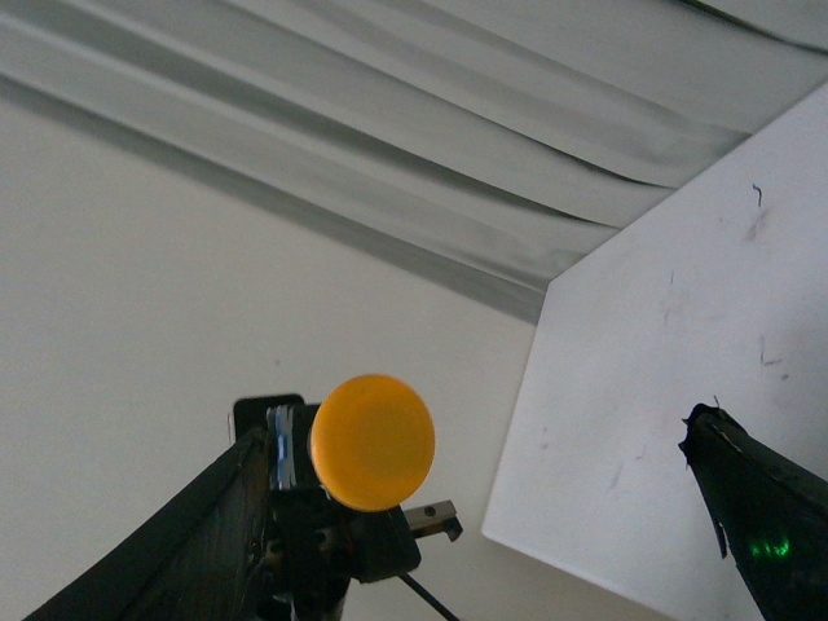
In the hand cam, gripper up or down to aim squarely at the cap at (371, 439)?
Down.
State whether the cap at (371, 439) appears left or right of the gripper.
Left.
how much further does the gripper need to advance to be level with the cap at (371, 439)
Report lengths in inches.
Approx. 1.2 inches.
